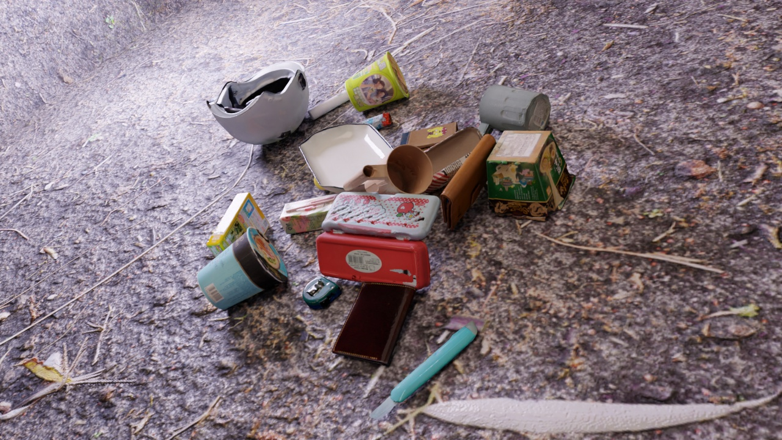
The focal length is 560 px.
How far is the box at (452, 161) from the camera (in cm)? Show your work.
Edge pixels: (475, 127), (425, 191)
True span ≈ 14.4 cm
Span in the image = √((475 − 425)² + (191 − 127)²) = 81 px
Depth = focal length × true span / span in the image = 560 × 14.4 / 81 = 99.6 cm
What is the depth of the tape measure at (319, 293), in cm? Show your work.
Edge pixels: (309, 306), (334, 282)
True span ≈ 5.7 cm
Span in the image = √((334 − 309)² + (306 − 282)²) = 35 px
Depth = focal length × true span / span in the image = 560 × 5.7 / 35 = 91.2 cm
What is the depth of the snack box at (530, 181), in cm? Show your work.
Edge pixels: (530, 130), (530, 219)
True span ≈ 13.9 cm
Span in the image = 219 − 130 = 89 px
Depth = focal length × true span / span in the image = 560 × 13.9 / 89 = 87.5 cm
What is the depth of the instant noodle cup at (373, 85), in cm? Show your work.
Edge pixels: (349, 98), (401, 72)
True span ≈ 13.6 cm
Span in the image = √((401 − 349)² + (98 − 72)²) = 58 px
Depth = focal length × true span / span in the image = 560 × 13.6 / 58 = 131.3 cm
